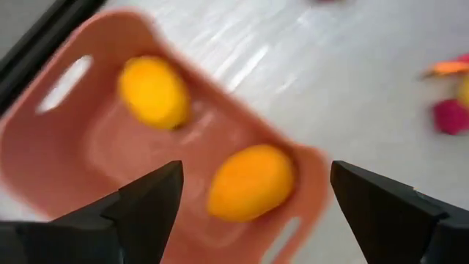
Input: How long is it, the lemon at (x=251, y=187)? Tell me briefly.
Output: Around 0.078 meters, longest side.
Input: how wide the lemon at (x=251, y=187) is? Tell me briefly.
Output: roughly 0.053 meters
